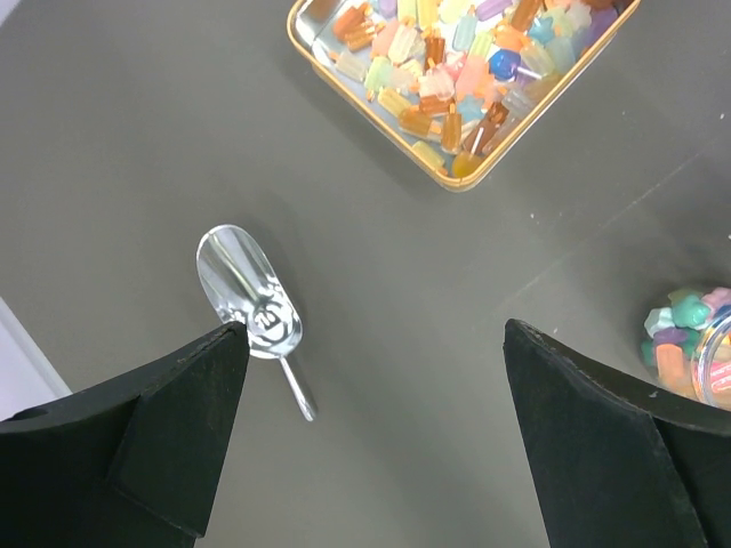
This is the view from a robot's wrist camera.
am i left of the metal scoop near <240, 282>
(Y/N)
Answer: N.
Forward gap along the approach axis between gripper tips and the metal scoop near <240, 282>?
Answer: 13.9 centimeters.
